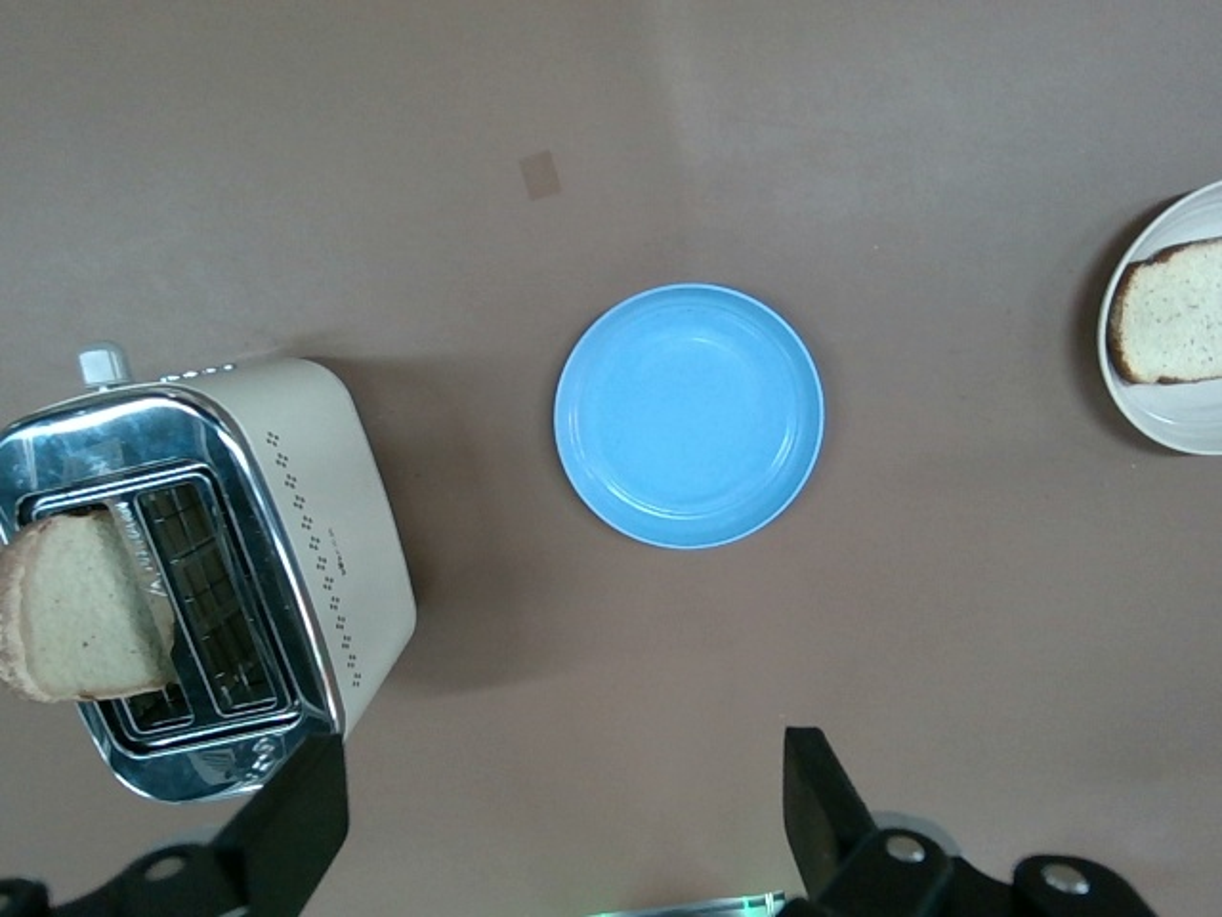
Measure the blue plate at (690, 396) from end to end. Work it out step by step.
True size ≈ 20.0 cm
Edges: (554, 416), (823, 416)
Size in pixels = 823 - 554 = 269 px
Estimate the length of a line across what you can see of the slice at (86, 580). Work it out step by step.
True size ≈ 9.7 cm
Edges: (86, 514), (86, 698)
Size in pixels = 698 - 514 = 184 px
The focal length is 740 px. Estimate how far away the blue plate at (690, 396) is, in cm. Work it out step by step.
Distance = focal length × true size / size in pixels = 740 × 20.0 / 269 = 55.0 cm
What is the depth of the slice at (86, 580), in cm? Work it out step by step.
Distance = focal length × true size / size in pixels = 740 × 9.7 / 184 = 39.0 cm
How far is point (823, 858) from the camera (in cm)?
12.0
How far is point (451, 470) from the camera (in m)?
0.580
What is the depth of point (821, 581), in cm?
59.9
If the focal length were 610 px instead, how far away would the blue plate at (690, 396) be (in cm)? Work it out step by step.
Distance = focal length × true size / size in pixels = 610 × 20.0 / 269 = 45.4 cm
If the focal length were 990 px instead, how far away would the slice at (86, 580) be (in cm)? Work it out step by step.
Distance = focal length × true size / size in pixels = 990 × 9.7 / 184 = 52.2 cm
